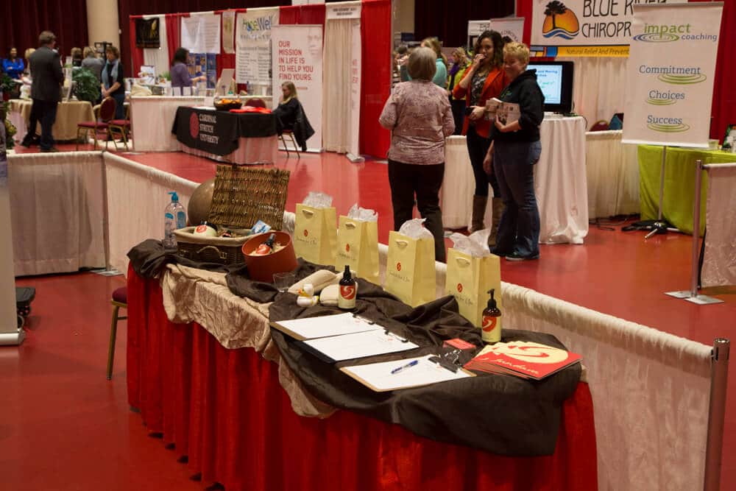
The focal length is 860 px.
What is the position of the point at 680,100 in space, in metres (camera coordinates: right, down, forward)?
(2.20, -1.02, 6.05)

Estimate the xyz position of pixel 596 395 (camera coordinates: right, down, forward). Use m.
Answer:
(0.57, 0.37, 2.14)

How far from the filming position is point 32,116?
11.4 m

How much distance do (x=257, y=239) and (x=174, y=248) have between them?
1.51ft

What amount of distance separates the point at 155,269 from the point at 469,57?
892 centimetres

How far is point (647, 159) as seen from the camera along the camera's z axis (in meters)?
7.02

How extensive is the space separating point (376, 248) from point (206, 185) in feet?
3.57

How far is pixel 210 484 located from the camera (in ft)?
9.49

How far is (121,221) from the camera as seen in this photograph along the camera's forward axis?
18.5ft

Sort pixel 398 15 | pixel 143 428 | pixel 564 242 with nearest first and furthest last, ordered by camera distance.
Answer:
pixel 143 428
pixel 564 242
pixel 398 15

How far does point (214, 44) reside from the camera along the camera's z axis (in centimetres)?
1642

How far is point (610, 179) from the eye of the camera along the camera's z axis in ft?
24.2

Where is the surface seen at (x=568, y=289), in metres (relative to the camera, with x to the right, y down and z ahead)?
(1.20, 0.26, 5.16)

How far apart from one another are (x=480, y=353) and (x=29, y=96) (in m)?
11.7

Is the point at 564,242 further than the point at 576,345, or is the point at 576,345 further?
the point at 564,242

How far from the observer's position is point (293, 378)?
2.25m

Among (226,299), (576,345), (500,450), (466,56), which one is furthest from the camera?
(466,56)

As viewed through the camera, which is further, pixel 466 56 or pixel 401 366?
pixel 466 56

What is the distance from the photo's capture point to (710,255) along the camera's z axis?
197 inches

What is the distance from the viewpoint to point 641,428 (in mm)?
2020

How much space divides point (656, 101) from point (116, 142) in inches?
354

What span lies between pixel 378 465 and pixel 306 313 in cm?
68

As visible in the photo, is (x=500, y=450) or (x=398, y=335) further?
(x=398, y=335)
